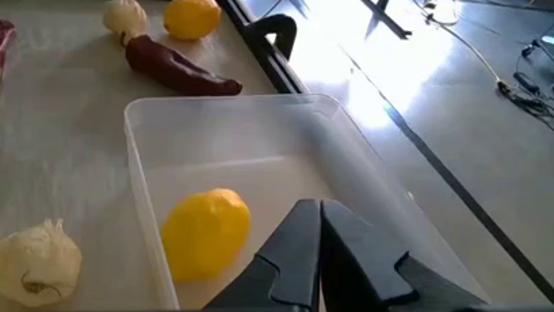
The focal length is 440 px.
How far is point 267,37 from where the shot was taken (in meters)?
0.57

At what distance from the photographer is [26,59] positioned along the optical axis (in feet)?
1.42

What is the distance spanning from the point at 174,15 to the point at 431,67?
2647 mm

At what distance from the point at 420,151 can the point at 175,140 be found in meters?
1.91

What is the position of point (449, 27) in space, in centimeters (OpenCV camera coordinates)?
(140.5, -104.5, 352.3)

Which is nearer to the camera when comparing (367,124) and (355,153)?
(355,153)

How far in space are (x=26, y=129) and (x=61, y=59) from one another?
0.378 ft

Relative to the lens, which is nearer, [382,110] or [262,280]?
[262,280]

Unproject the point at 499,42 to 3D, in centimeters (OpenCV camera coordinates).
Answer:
(184.1, -93.6, 356.5)

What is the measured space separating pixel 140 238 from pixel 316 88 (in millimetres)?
2040

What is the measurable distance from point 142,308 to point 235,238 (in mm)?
75

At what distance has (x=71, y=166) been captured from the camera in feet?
1.15

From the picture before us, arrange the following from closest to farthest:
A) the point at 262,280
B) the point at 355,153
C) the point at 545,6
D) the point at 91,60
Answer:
the point at 262,280, the point at 355,153, the point at 91,60, the point at 545,6

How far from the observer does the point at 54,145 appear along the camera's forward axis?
0.36 meters

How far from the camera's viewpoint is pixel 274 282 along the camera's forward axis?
65 mm

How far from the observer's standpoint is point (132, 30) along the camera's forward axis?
477mm

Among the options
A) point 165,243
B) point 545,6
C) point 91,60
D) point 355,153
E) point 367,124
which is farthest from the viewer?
point 545,6

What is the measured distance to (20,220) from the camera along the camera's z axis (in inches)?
11.94

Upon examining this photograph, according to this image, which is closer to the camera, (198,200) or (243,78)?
(198,200)

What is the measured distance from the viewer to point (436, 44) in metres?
3.20

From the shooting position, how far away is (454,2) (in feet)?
13.41

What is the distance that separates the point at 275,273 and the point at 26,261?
0.756 ft

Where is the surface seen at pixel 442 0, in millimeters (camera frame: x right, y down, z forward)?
(1514, -1419, 3941)
